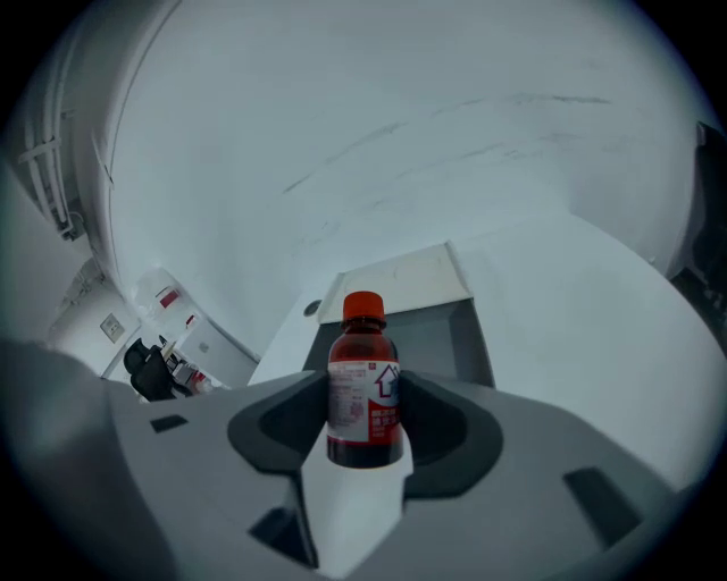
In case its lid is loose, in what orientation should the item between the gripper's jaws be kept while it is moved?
Upright
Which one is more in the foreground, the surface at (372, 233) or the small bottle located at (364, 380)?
The small bottle located at (364, 380).
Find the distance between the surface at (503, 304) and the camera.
Approximately 21.2 cm.
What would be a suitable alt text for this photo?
A gripper holds a small dark bottle with an orange-red cap in front of an open box on a white surface.
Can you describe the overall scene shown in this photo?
A wide fisheye view shows a gripper holding a capped, labelled bottle near a white surface with an open grey and off-white box on it. Behind is a plain pale wall with some dark scuff marks. At the left, a black chair and some white furniture are visible in the background.
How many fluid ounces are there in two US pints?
Two US pints contain 32 US fluid ounces.
